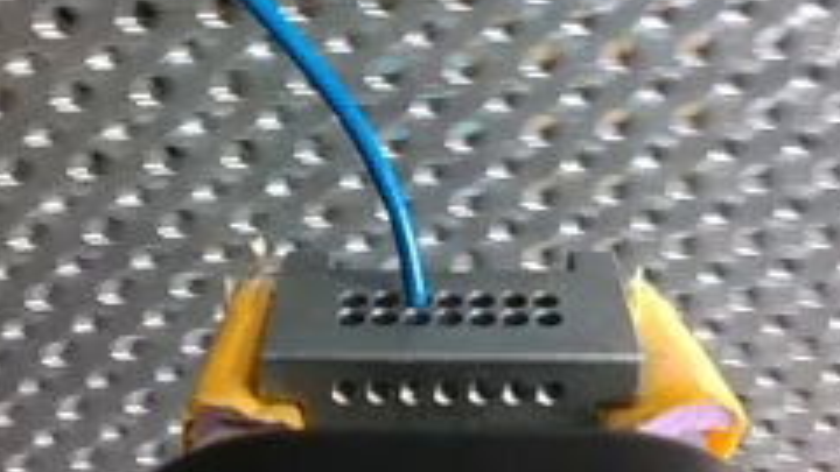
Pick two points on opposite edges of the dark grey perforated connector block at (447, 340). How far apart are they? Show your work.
True span ≈ 4.1 cm
Opposite edges: (260, 340), (635, 340)
Span in the image = 635 - 260 = 375 px
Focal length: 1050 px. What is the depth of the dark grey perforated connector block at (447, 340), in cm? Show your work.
Distance = focal length * true span / span in the image = 1050 * 4.1 / 375 = 11.5 cm
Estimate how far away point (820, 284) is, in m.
0.310
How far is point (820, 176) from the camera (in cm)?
29.2
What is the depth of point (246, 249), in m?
0.295
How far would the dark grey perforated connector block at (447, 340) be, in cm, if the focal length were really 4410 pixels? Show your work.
Distance = focal length * true span / span in the image = 4410 * 4.1 / 375 = 48.2 cm
